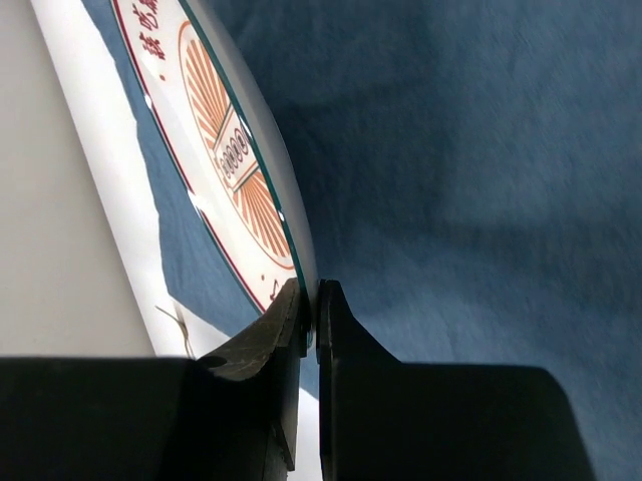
From the lens, point (174, 338) is about 57 cm away.
Relative to the camera, point (182, 321) is deeper than point (111, 65) by 12 cm.
The distance between the camera and point (363, 110) comes out to 16 cm.
Point (618, 325) lies at roughly 12 cm from the camera.
The z-distance from the camera to point (31, 132) is 60 cm.
From the viewpoint of this photo, point (608, 244) is 11 cm away.
A straight line from point (174, 338) to point (618, 325) would be 57 cm long.
From point (31, 132) to point (182, 321) it is 40 cm.
